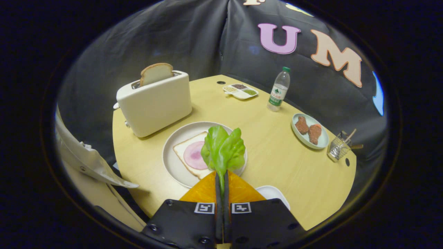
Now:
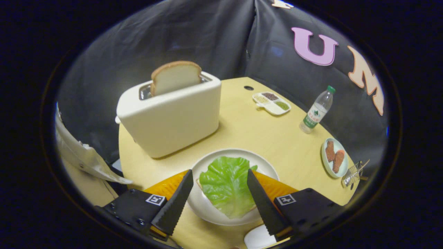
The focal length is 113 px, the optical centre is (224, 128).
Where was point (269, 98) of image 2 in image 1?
[238, 88]
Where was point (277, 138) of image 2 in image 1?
[244, 116]
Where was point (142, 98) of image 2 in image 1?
[134, 88]
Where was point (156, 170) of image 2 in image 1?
[143, 148]
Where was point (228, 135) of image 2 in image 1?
[201, 117]
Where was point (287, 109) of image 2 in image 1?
[254, 94]
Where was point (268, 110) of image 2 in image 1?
[235, 96]
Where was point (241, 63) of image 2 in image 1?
[215, 64]
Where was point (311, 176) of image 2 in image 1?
[285, 145]
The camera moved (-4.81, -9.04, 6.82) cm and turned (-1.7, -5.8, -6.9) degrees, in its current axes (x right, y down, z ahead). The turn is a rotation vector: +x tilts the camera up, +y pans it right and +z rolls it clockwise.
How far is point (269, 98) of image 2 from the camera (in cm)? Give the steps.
In image 1: (238, 88)
Lens distortion: too large to triangulate
Depth ~ 47.8 cm
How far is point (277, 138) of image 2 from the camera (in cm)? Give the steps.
In image 1: (244, 116)
Lens distortion: too large to triangulate
Depth ~ 34.5 cm
